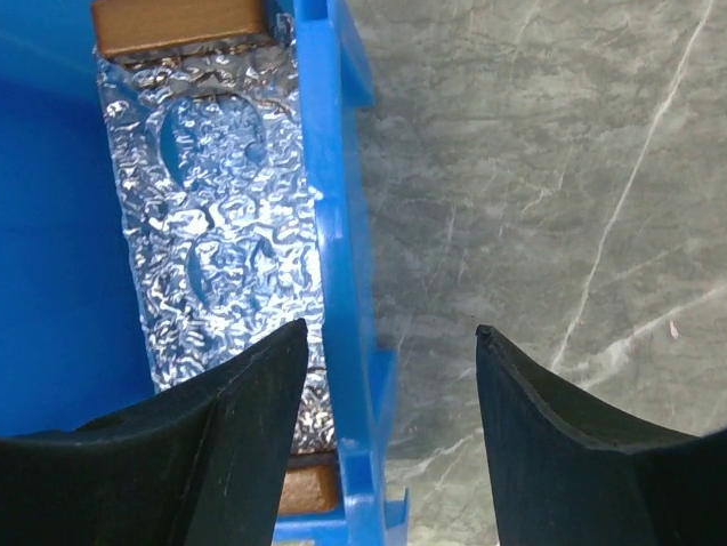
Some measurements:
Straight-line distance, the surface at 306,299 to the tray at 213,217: 47 mm.
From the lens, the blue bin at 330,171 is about 137 mm away.
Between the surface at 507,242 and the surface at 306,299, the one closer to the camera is the surface at 306,299.
